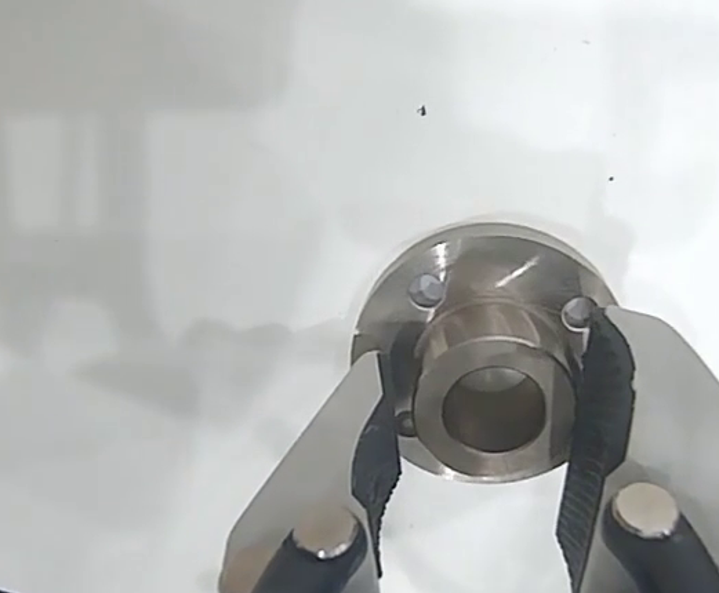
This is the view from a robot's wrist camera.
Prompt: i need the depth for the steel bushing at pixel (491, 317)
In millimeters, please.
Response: 113

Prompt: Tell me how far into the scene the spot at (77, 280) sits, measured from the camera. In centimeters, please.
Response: 14.0

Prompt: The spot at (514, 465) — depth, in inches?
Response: 4.3

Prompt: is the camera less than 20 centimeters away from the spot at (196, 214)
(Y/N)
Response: Y

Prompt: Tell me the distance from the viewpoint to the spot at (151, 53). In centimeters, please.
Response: 12.4

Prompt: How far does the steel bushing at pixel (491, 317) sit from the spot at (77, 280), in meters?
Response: 0.081

